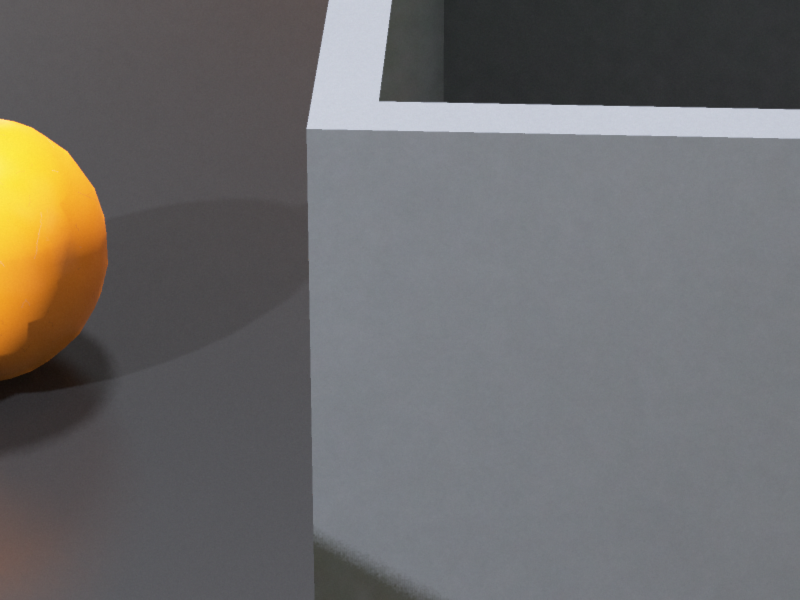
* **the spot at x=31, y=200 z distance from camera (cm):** 74.6
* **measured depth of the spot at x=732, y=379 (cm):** 40.8
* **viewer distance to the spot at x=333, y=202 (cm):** 39.8
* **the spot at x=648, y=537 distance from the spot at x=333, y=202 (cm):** 6.4
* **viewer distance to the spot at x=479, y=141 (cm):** 39.3
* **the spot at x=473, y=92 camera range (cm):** 66.6
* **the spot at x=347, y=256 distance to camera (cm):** 40.2
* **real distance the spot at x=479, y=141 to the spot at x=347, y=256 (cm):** 2.4
